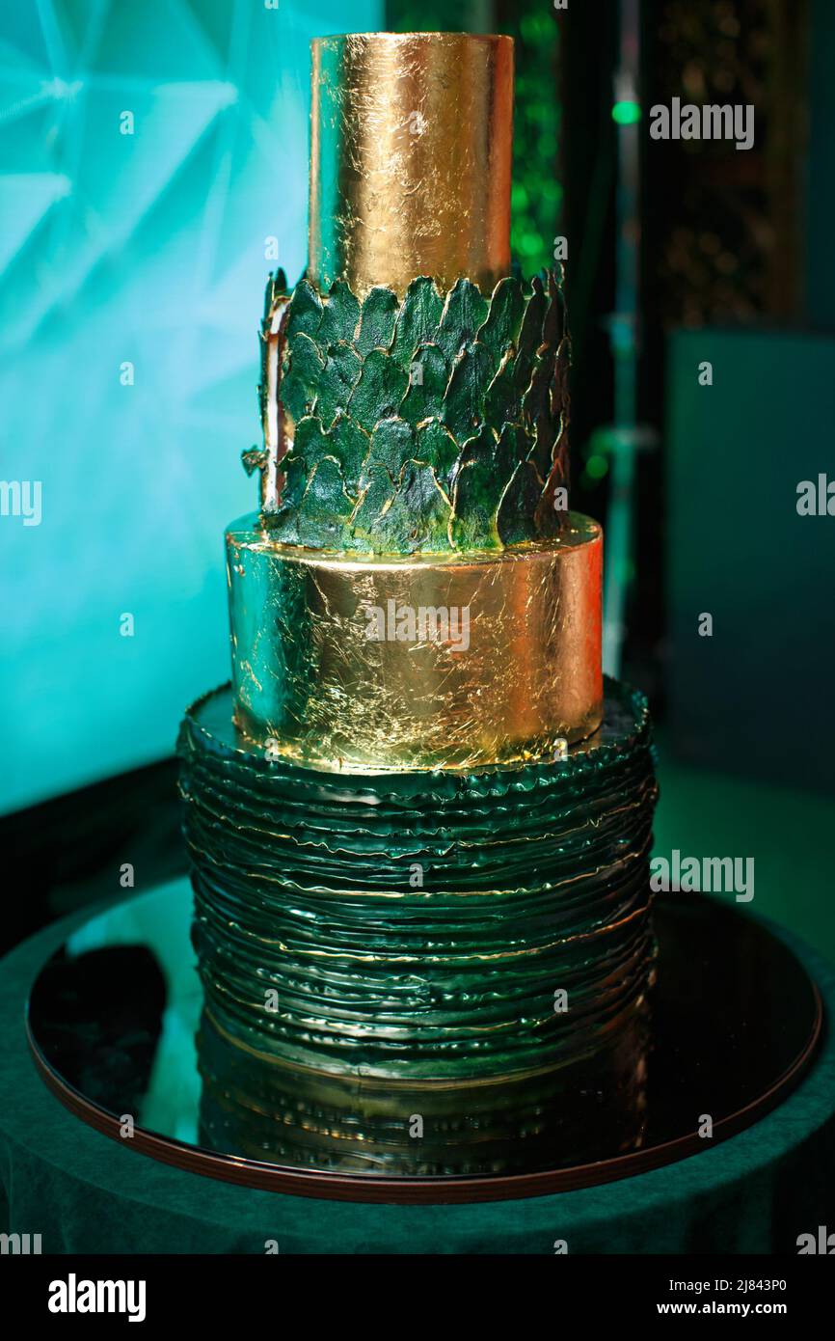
length estimate for the tiered cake at (421, 685): 0.72m
true length of the gold foil tier at (415, 653): 0.24m
true width of the gold top tier at (411, 158): 0.13m
breadth of the tiered cake at (421, 685): 0.28m
lens-to-gold top tier at (411, 158) distance: 1.54m
